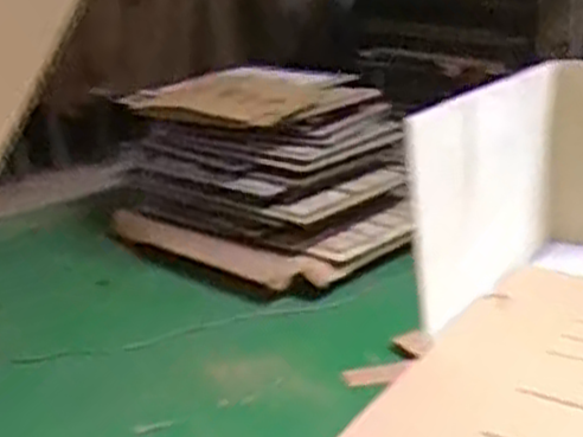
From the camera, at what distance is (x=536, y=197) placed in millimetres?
1856

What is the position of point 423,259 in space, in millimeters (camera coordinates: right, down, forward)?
(220, 69, 1514)

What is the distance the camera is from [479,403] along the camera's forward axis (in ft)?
4.277

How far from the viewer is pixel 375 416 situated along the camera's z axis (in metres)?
1.277

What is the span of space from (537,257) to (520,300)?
10.06 inches

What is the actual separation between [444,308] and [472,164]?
0.257 m

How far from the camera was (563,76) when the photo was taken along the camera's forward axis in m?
1.800

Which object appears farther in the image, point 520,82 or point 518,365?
point 520,82

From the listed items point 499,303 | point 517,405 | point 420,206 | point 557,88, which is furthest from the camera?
point 557,88

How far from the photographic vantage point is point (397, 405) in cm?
129.2

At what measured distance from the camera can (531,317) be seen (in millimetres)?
1558

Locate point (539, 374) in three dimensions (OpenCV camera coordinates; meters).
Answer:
(0.377, 0.237, 1.384)

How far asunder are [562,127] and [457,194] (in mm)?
385

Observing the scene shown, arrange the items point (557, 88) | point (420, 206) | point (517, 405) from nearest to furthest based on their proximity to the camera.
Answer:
point (517, 405) < point (420, 206) < point (557, 88)

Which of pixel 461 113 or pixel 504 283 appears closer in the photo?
pixel 461 113

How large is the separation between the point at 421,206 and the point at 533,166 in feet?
1.415

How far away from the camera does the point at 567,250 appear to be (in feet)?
6.119

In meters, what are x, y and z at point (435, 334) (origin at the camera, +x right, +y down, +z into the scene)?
(0.244, 0.196, 1.539)

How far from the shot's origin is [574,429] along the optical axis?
1.267 meters

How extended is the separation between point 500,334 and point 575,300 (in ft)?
0.779

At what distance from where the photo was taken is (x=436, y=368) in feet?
4.495

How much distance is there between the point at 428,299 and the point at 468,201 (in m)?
0.202

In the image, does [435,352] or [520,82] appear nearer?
[435,352]
